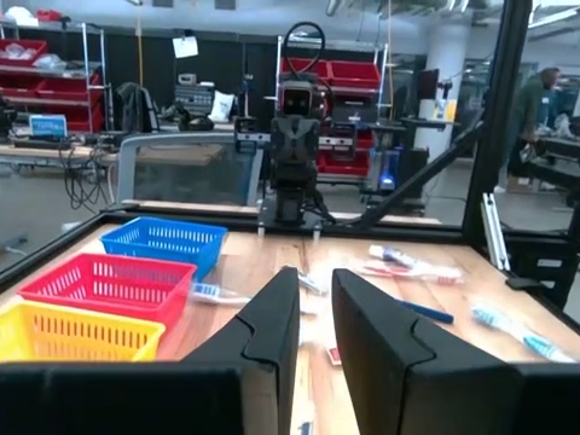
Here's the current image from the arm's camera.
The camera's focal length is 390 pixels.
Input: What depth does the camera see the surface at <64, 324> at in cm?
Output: 35.3
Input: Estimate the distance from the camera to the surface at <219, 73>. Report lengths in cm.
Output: 447.2
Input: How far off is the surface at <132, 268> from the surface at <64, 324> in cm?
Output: 12.4
